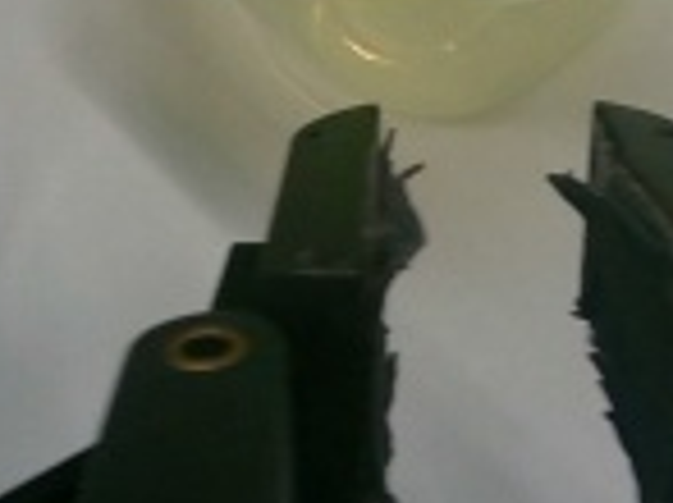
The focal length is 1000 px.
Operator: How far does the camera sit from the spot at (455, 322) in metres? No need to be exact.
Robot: 0.17
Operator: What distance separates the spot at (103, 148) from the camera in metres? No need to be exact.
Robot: 0.20
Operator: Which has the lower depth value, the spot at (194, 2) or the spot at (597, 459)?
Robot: spot at (597, 459)
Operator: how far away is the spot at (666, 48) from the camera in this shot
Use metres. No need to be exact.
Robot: 0.18
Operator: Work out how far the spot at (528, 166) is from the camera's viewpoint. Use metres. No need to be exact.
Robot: 0.18
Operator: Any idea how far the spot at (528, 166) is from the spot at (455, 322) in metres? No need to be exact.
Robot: 0.03
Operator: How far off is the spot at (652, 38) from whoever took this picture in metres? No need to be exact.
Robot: 0.18
